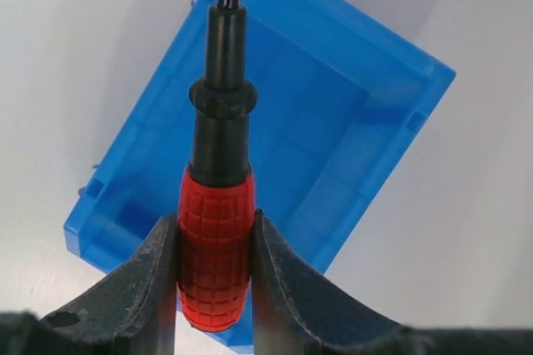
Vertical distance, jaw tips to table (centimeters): 24.5
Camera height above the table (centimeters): 39.2
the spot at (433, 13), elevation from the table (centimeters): 0.0
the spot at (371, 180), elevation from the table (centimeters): 11.0
